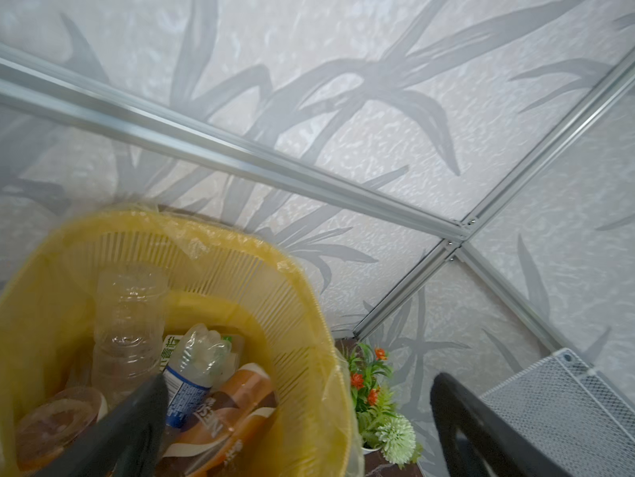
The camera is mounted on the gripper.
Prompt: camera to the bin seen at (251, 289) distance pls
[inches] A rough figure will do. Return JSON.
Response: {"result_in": 14}

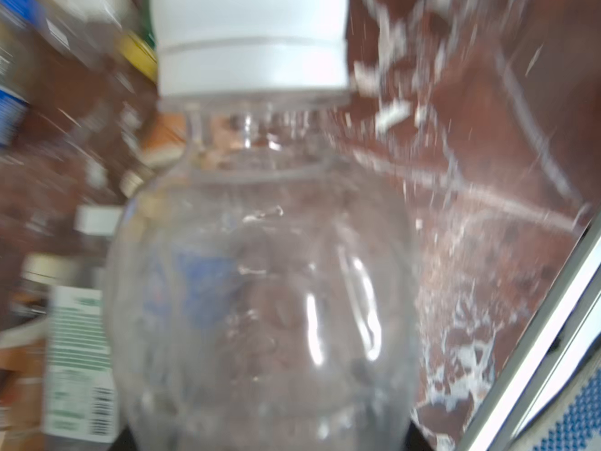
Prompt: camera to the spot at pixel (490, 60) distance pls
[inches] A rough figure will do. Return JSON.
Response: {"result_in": 9}

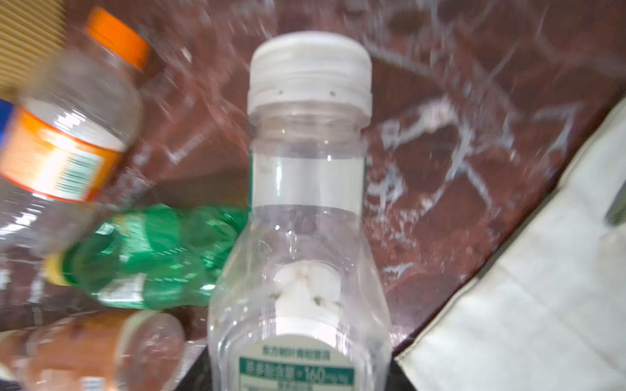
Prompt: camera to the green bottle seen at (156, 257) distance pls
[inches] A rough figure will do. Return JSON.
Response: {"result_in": 6}

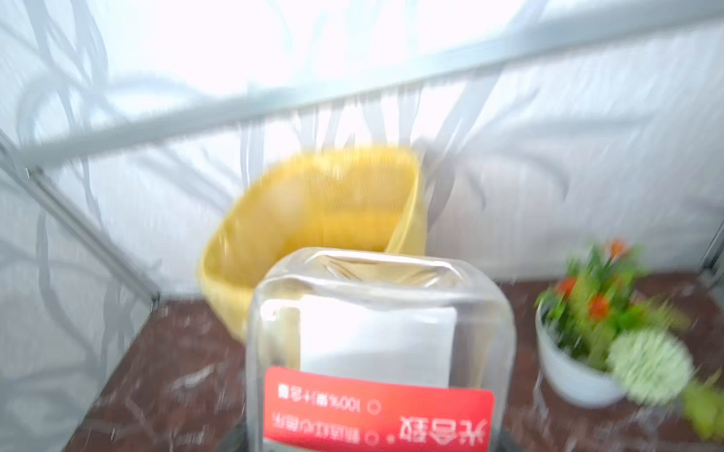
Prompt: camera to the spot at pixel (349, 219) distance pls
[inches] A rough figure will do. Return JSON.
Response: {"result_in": 22}

